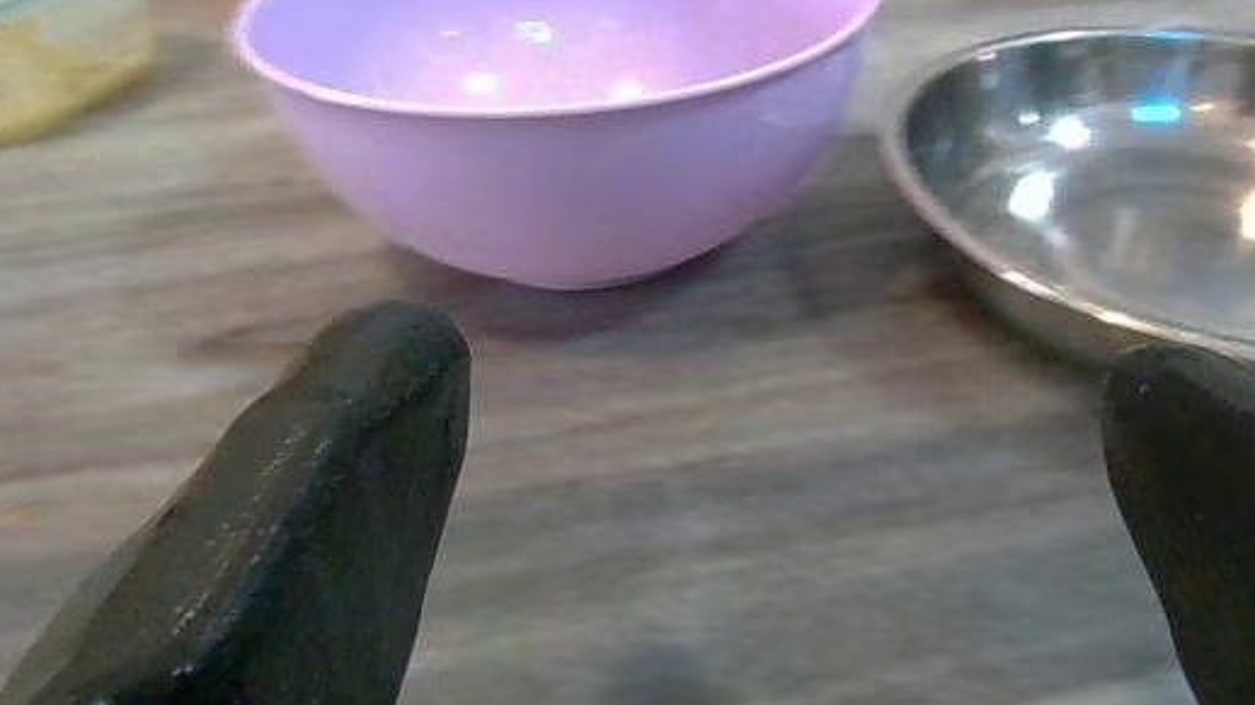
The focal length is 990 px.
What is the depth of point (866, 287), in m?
0.217
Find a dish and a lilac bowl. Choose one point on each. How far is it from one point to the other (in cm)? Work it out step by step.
Dish: at (1202, 197), depth ≈ 23.2 cm
Lilac bowl: at (565, 83), depth ≈ 27.0 cm
Difference in the image plane ≈ 16.0 cm
Depth difference = 27.0 − 23.2 = 3.8 cm
Total distance = √(difference in the image plane² + depth difference²) = √(16.0² + 3.8²) = 16.4 cm
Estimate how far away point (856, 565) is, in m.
0.156
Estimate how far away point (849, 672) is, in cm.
14.0
